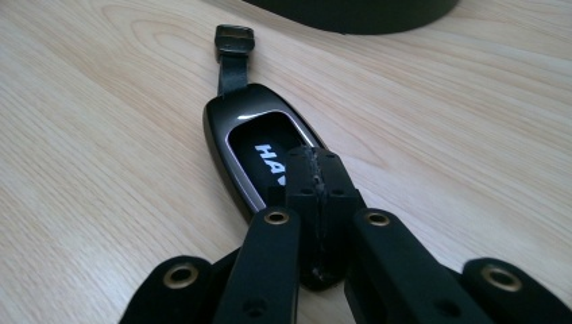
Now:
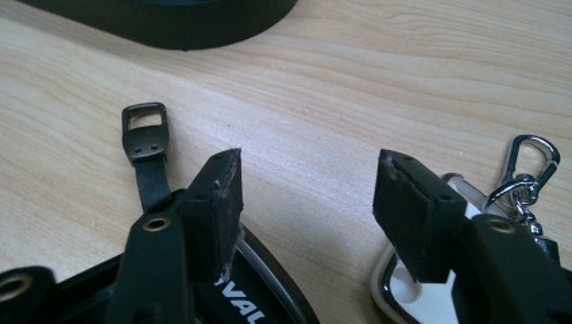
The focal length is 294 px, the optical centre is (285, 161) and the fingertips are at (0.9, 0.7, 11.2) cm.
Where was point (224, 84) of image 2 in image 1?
[388, 70]
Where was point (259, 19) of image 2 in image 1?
[420, 14]
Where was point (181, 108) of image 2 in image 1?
[343, 86]
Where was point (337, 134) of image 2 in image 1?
[521, 137]
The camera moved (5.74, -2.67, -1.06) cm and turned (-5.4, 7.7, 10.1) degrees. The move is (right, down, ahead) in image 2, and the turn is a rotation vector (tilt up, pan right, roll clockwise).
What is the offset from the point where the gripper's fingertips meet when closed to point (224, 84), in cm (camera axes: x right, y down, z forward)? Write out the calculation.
Match in image 1: (388, 70)
Lens distortion: small
Corrected for the turn = (388, 70) rotated by (5.4, -7.7, -10.1) degrees = (329, 29)
Disparity in x = 329 - 224 = 105 px
Pixels from centre = 329 - 285 = 44 px
Depth = (focal length * move right - pixels from centre * move ahead) / disparity = (294 * 5.74 - 44 * (-1.06)) / 105 = (1687.56 - (-46.64)) / 105 = 1734.2 / 105 = 16.5 cm
Right of the camera = (x - centre x) * depth / focal length = (224 - 285) * 16.5 / 294 = -3.4 cm
Down from the camera = (y - centre y) * depth / focal length = (84 - 161) * 16.5 / 294 = -4.3 cm
Offset = (right, down, depth) - fingertips = (-3.4, -4.3, 16.5) - (0.9, 0.7, 11.2) = (-4.3, -5.0, 5.3) cm
Would the fingertips close on that exact spot? no
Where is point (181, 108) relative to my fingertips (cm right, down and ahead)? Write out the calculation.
Match in image 1: (343, 86)
Lens distortion: small
Corrected for the turn = (343, 86) rotated by (5.4, -7.7, -10.1) degrees = (287, 51)
Disparity in x = 287 - 181 = 106 px
Pixels from centre = 287 - 285 = 2 px
Depth = (focal length * move right - pixels from centre * move ahead) / disparity = (294 * 5.74 - 2 * (-1.06)) / 106 = (1687.56 - (-2.12)) / 106 = 1689.68 / 106 = 15.9 cm
Right of the camera = (x - centre x) * depth / focal length = (181 - 285) * 15.9 / 294 = -5.6 cm
Down from the camera = (y - centre y) * depth / focal length = (108 - 161) * 15.9 / 294 = -2.9 cm
Offset = (right, down, depth) - fingertips = (-5.6, -2.9, 15.9) - (0.9, 0.7, 11.2) = (-6.5, -3.6, 4.7) cm
Would the fingertips close on that exact spot? no
